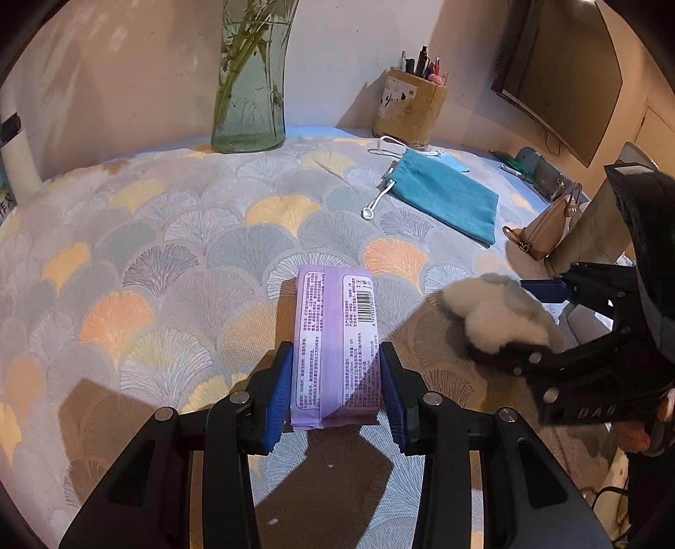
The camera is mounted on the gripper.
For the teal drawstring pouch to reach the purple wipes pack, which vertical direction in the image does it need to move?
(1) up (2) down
(2)
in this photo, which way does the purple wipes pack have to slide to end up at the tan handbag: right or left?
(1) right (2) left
(1)
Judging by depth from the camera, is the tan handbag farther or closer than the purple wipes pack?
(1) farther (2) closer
(1)
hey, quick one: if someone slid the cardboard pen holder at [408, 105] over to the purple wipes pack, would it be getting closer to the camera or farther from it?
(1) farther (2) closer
(2)
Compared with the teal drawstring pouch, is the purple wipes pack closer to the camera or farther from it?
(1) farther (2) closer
(2)
